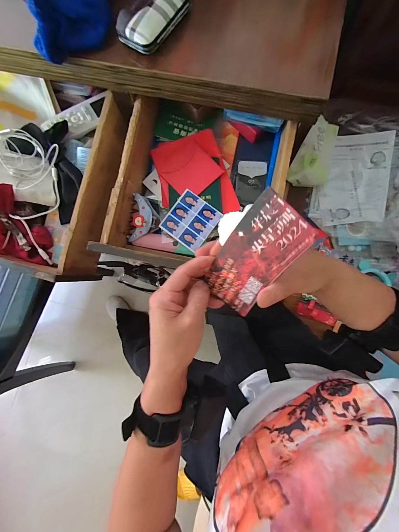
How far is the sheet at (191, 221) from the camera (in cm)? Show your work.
Opposite edges: (205, 201), (176, 241)
Real size ≈ 8.9 cm
Size in pixels = sqrt((205 - 176)^2 + (241 - 201)^2) = 49 px
Focal length ≈ 220 px
Distance from the camera = focal length * real size / size in pixels = 220 * 8.9 / 49 = 40.0 cm
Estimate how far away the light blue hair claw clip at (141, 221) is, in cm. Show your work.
Opposite edges: (138, 193), (132, 243)
Real size ≈ 9.2 cm
Size in pixels = sqrt((138 - 132)^2 + (243 - 193)^2) = 50 px
Distance from the camera = focal length * real size / size in pixels = 220 * 9.2 / 50 = 40.5 cm
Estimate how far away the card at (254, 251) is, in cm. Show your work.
Opposite edges: (294, 209), (213, 295)
Real size ≈ 11.0 cm
Size in pixels = sqrt((294 - 213)^2 + (295 - 209)^2) = 118 px
Distance from the camera = focal length * real size / size in pixels = 220 * 11.0 / 118 = 20.5 cm
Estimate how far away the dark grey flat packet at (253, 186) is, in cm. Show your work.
Opposite edges: (245, 160), (245, 206)
Real size ≈ 8.8 cm
Size in pixels = 206 - 160 = 46 px
Distance from the camera = focal length * real size / size in pixels = 220 * 8.8 / 46 = 42.1 cm
